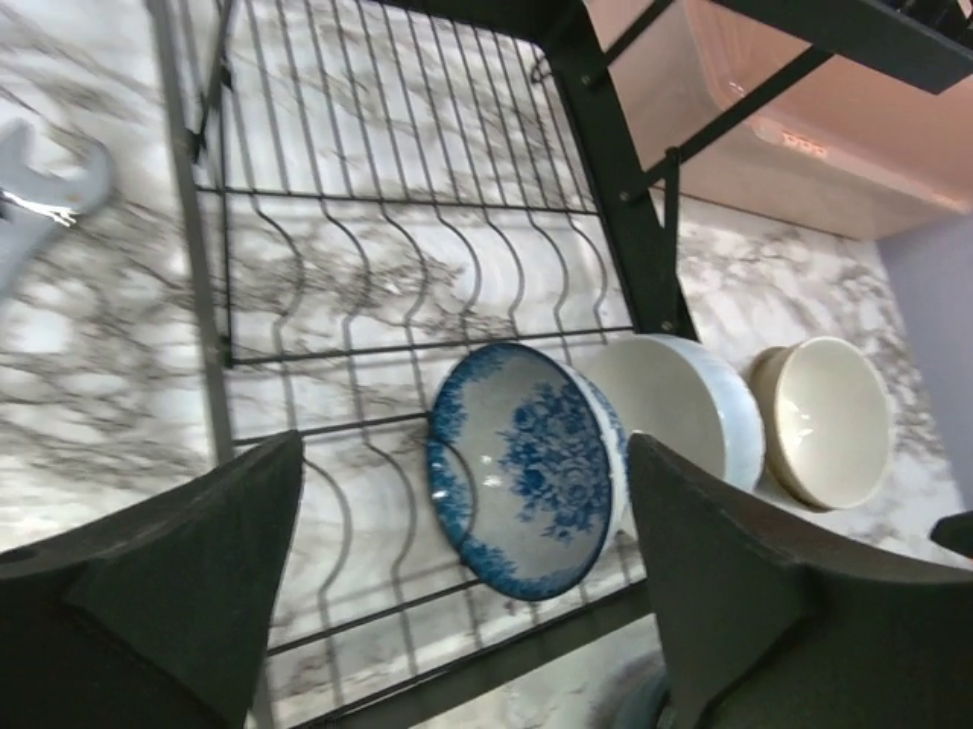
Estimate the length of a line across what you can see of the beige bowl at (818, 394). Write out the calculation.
True span ≈ 11.5 cm
Edge pixels: (807, 341), (846, 508)
Span in the image = √((846 − 807)² + (508 − 341)²) = 171 px
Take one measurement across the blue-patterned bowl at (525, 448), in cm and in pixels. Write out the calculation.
True span ≈ 11.6 cm
Edge pixels: (526, 347), (526, 599)
Span in the image = 599 − 347 = 252 px
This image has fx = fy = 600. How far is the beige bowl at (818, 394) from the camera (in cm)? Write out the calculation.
Depth = focal length × true span / span in the image = 600 × 11.5 / 171 = 40.4 cm
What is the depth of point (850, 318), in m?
0.638
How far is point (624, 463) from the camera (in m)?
0.248
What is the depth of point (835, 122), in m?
0.440
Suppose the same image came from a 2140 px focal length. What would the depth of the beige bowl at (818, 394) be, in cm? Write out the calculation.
Depth = focal length × true span / span in the image = 2140 × 11.5 / 171 = 143.9 cm
